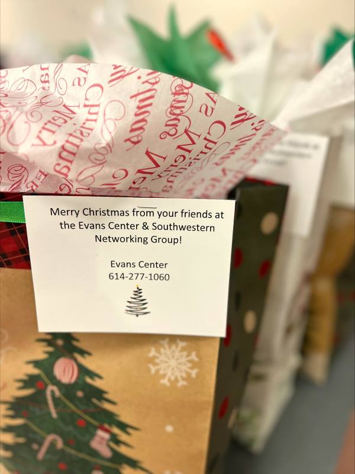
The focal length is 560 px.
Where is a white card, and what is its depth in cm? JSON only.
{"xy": [130, 263], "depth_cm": 28.5}
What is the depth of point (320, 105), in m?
0.347
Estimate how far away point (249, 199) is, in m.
0.313
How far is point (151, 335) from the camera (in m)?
0.303
